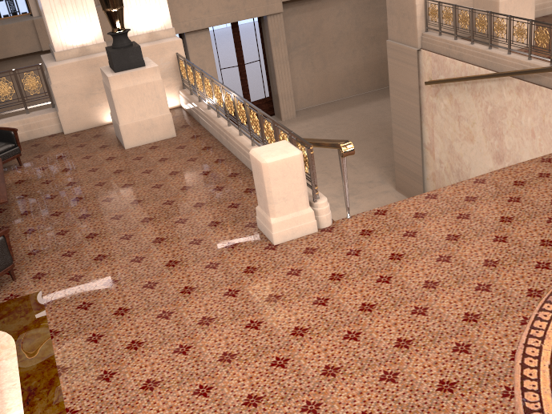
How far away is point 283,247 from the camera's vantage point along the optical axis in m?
6.40

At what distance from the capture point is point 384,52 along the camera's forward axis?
20126 mm

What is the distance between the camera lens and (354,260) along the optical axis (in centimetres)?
600

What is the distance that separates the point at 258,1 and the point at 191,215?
1156cm

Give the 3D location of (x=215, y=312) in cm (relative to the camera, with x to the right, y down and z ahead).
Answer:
(-48, 84, 557)

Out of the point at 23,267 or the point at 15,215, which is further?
the point at 15,215

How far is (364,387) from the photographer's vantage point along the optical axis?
14.8 feet

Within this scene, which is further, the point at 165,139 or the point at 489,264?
the point at 165,139

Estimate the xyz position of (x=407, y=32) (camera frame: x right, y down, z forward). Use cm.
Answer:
(226, -298, 1227)

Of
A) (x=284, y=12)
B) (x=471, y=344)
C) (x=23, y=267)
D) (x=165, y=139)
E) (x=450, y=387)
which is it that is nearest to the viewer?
(x=450, y=387)

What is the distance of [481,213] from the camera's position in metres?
6.44

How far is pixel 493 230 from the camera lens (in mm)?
6129

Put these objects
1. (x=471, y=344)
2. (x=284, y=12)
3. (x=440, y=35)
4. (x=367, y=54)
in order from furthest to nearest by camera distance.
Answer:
(x=367, y=54) > (x=284, y=12) > (x=440, y=35) > (x=471, y=344)

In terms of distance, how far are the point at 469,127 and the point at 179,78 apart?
4609 millimetres

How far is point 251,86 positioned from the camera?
62.0ft

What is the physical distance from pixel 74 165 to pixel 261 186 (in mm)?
3714

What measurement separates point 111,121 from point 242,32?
8.44m

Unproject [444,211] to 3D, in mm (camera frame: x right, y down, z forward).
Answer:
(1578, 46, 6575)

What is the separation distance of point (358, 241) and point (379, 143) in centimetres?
1061

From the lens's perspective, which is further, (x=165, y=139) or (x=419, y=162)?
(x=419, y=162)

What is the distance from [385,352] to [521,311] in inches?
42.0

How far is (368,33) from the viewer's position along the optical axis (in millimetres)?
19743

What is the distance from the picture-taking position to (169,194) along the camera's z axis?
7.87m
